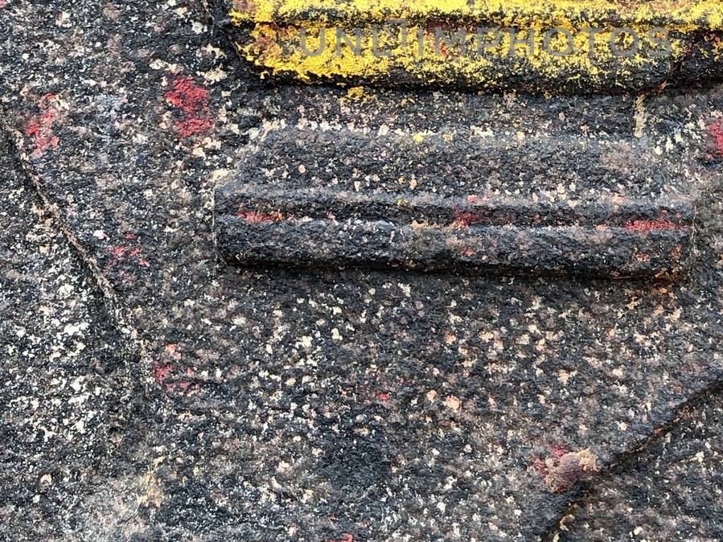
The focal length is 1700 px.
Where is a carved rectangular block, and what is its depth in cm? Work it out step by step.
Location: (454, 205)
Edge pixels: (215, 198), (690, 213)
Size in the image = sqrt((690 - 215)**2 + (213 - 198)**2) = 475 px
Physical size ~ 14.5 cm
Depth = focal length * physical size / size in the image = 1700 * 14.5 / 475 = 51.9 cm
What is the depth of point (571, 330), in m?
0.53
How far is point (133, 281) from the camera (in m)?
0.53
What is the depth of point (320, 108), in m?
0.52
